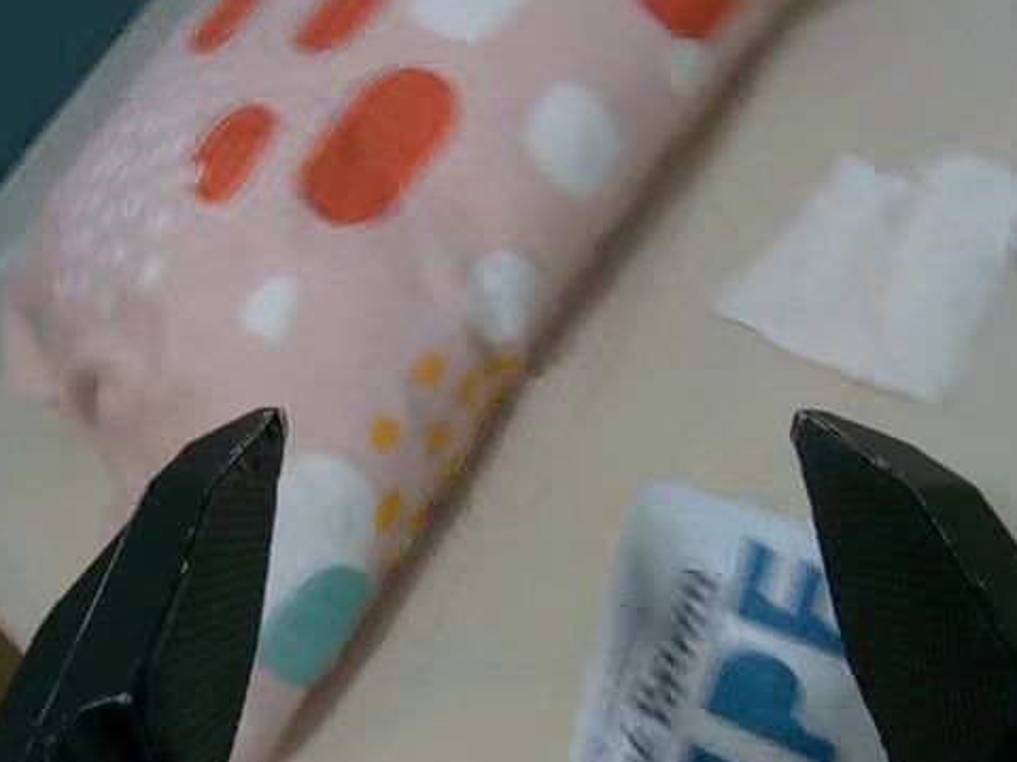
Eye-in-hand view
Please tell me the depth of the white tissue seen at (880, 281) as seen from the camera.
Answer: 329 millimetres
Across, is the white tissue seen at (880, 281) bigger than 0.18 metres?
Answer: no
